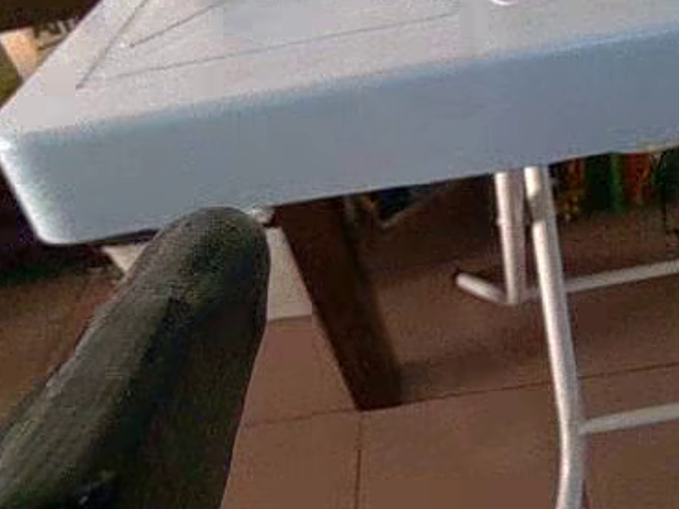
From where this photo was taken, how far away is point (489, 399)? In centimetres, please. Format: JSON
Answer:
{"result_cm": 104.5}
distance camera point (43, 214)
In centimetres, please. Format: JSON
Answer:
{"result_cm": 27.3}
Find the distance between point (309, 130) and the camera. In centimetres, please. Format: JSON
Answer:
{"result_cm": 24.2}
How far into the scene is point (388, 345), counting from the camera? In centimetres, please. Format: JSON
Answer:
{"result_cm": 106.2}
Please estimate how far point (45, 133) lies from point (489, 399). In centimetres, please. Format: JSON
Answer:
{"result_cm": 87.7}
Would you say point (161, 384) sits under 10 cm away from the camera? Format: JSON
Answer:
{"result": true}
